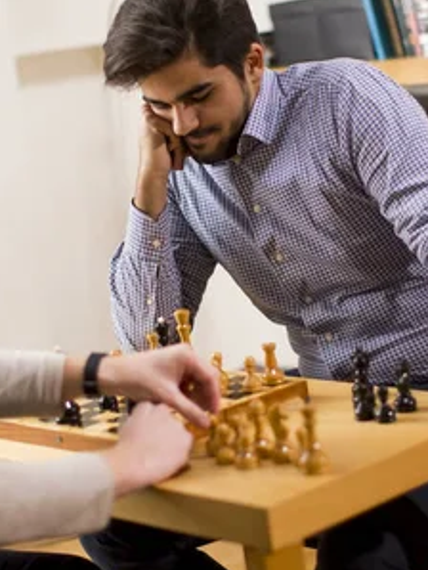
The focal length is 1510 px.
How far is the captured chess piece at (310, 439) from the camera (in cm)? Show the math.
Edge pixels: (307, 402), (310, 475)
True span ~ 8.0 cm
Span in pixels = sqrt((310 - 307)**2 + (475 - 402)**2) = 73 px
Depth = focal length * true span / span in pixels = 1510 * 8.0 / 73 = 165.5 cm
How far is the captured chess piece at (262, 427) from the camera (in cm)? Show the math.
Edge pixels: (256, 401), (266, 460)
True span ~ 7.0 cm
Span in pixels = sqrt((266 - 256)**2 + (460 - 401)**2) = 60 px
Depth = focal length * true span / span in pixels = 1510 * 7.0 / 60 = 176.2 cm
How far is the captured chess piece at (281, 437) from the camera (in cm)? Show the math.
Edge pixels: (277, 404), (284, 464)
True span ~ 6.8 cm
Span in pixels = sqrt((284 - 277)**2 + (464 - 404)**2) = 60 px
Depth = focal length * true span / span in pixels = 1510 * 6.8 / 60 = 171.1 cm
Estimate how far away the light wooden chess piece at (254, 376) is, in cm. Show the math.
Edge pixels: (250, 356), (252, 393)
True span ~ 5.0 cm
Span in pixels = sqrt((252 - 250)**2 + (393 - 356)**2) = 37 px
Depth = focal length * true span / span in pixels = 1510 * 5.0 / 37 = 204.1 cm
